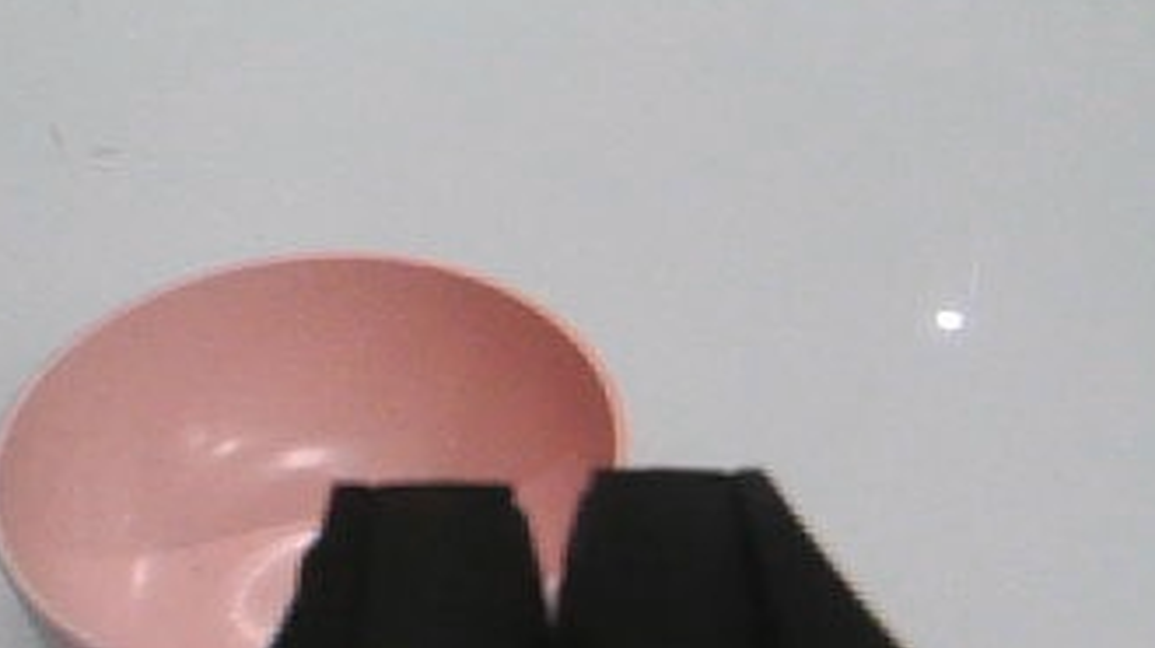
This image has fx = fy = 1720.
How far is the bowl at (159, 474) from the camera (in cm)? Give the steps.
Real size ≈ 13.3 cm
Edges: (23, 594), (569, 332)
Apparent size = sqrt((569 - 23)^2 + (594 - 332)^2) = 606 px
Depth = focal length * real size / apparent size = 1720 * 13.3 / 606 = 37.7 cm
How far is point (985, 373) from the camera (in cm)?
48.1
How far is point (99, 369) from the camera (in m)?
0.396
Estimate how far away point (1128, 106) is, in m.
0.603
